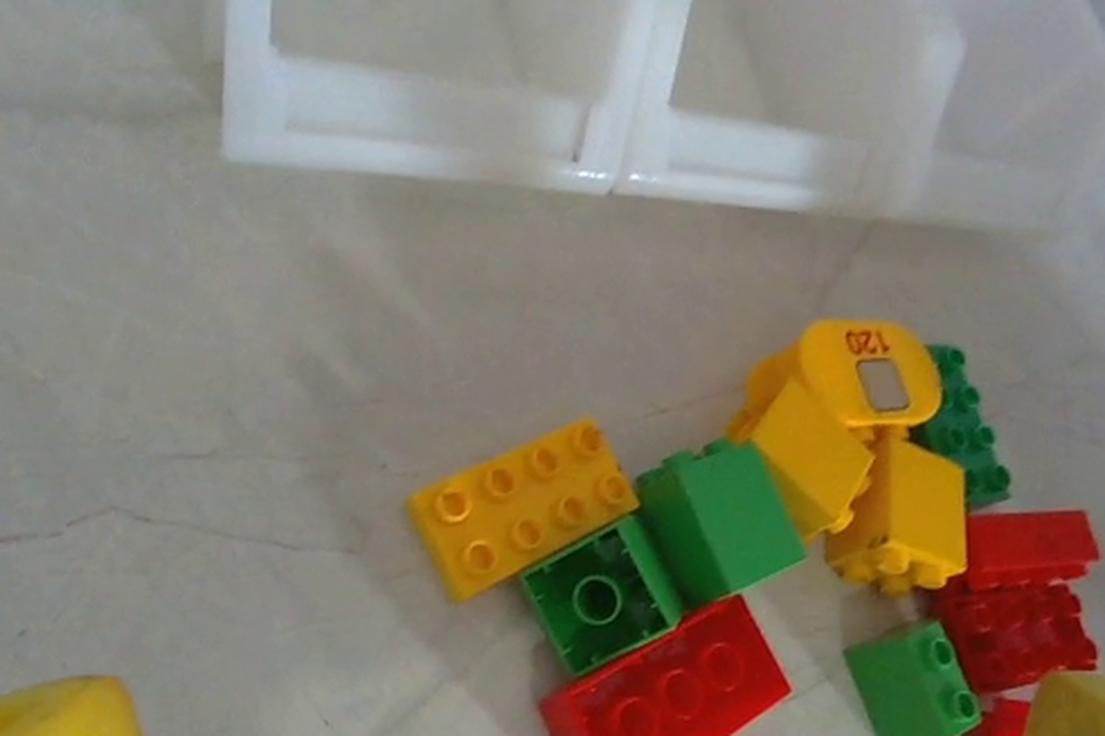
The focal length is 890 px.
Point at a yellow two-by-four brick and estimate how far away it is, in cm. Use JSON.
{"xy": [491, 521], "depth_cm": 24.2}
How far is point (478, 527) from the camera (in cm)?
24.0
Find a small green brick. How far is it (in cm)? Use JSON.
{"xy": [908, 674], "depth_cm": 26.8}
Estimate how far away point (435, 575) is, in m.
0.24
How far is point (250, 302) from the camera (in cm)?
24.9
